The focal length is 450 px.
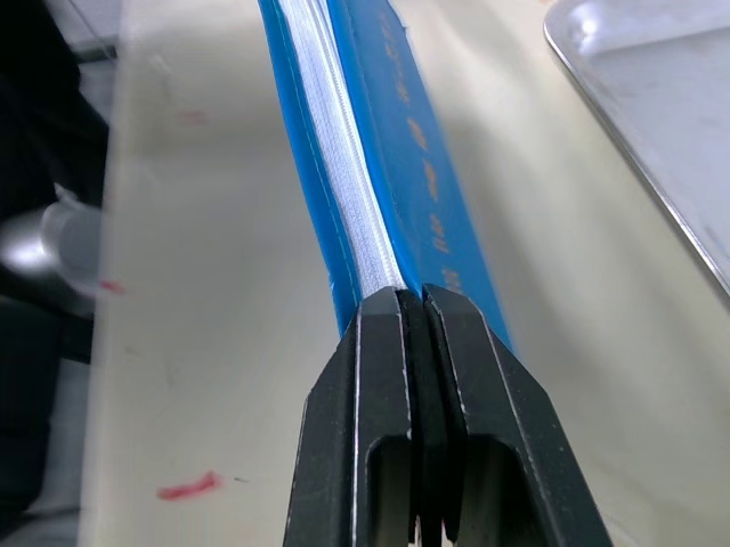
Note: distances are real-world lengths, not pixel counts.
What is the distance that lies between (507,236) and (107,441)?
7.25 inches

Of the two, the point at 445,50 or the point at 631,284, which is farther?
the point at 445,50

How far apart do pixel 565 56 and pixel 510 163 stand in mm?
93

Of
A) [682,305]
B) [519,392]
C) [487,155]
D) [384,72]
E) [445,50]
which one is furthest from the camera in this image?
[445,50]

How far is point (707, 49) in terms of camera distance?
256 mm

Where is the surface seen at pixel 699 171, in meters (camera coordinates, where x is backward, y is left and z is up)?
(-0.212, -0.160, 0.047)

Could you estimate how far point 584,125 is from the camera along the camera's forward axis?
0.764 feet

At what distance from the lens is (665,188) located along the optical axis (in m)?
0.208

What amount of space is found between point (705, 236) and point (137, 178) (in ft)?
0.921

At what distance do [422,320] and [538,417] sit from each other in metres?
0.027

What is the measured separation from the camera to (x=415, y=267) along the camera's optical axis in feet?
0.328

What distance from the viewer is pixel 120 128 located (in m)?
0.270

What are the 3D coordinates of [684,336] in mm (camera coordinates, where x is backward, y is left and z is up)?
(-173, -125, -26)

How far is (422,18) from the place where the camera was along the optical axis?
0.967 ft

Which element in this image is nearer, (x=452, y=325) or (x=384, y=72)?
(x=452, y=325)

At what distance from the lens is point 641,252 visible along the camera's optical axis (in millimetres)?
193

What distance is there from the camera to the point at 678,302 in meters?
0.180

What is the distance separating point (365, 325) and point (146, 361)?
0.150 m

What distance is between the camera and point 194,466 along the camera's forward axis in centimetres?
16.6

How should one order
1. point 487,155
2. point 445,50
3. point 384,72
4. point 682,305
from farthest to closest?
point 445,50 > point 487,155 > point 682,305 > point 384,72

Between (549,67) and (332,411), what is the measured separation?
0.265 metres

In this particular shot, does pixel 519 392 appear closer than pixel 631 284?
Yes

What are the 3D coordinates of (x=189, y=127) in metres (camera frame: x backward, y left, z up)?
(-0.261, 0.102, 0.083)
